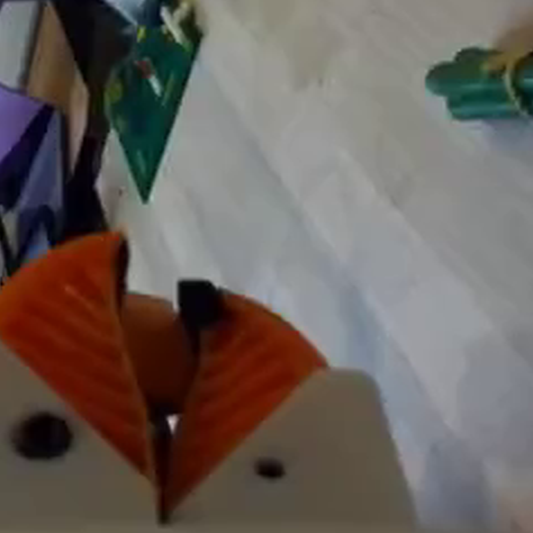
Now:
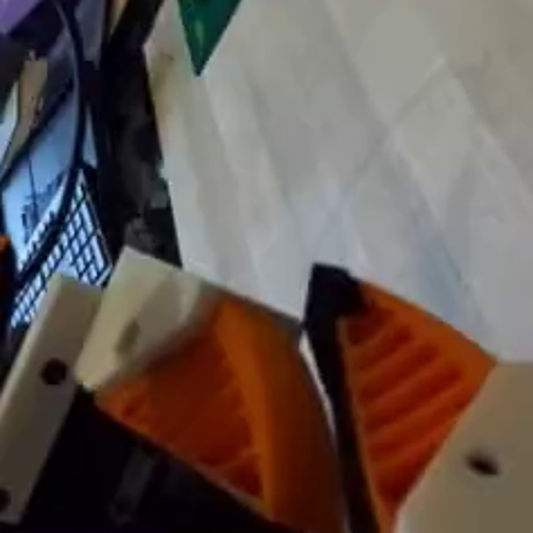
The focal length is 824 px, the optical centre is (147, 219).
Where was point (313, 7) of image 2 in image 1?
[233, 124]
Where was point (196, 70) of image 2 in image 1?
[143, 199]
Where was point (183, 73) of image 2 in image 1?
[132, 203]
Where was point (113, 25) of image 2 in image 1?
[72, 167]
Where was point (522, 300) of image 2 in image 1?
[450, 358]
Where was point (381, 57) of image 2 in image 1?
[295, 159]
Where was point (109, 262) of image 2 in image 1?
hidden
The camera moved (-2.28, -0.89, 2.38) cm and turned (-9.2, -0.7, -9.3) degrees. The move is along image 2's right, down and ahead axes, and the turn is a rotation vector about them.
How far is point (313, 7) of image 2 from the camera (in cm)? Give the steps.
Match in image 1: (233, 124)
Lens distortion: small
With the camera's turn undone = (233, 124) rotated by (9.2, 0.7, 9.3) degrees = (272, 3)
Shift in x = 272 − 313 = -41 px
Pixels from centre = 272 − 147 = 125 px
Depth = (focal length × move right − pixels from centre × move ahead) ÷ shift = (824 × (-2.28) − 125 × 2.38) ÷ (-41) = (-1878.72 − 297.5) ÷ (-41) = -2176.22 ÷ (-41) = 53.1 cm
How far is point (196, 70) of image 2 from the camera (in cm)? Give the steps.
Match in image 1: (143, 199)
Lens distortion: small
With the camera's turn undone = (143, 199) rotated by (9.2, 0.7, 9.3) degrees = (167, 66)
Shift in x = 167 − 196 = -29 px
Pixels from centre = 167 − 147 = 20 px
Depth = (focal length × move right − pixels from centre × move ahead) ÷ shift = (824 × (-2.28) − 20 × 2.38) ÷ (-29) = (-1878.72 − 47.6) ÷ (-29) = -1926.32 ÷ (-29) = 66.4 cm
